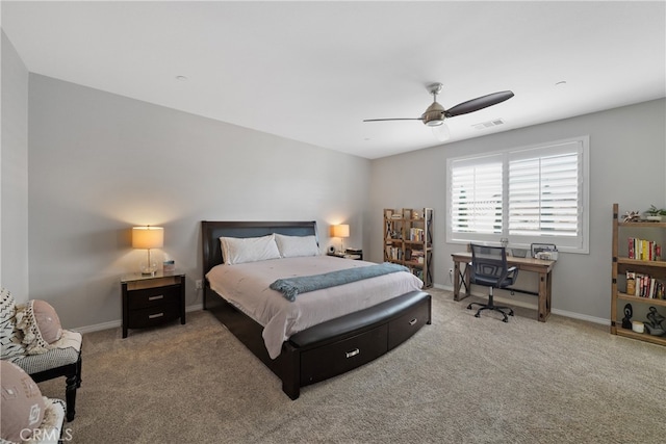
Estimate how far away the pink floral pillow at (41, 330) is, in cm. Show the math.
Edge pixels: (29, 300), (46, 350)
Real size ≈ 33.3 cm
Size in pixels = sqrt((46 - 29)^2 + (350 - 300)^2) = 53 px
Focal length ≈ 260 px
Depth = focal length * real size / size in pixels = 260 * 33.3 / 53 = 163.4 cm
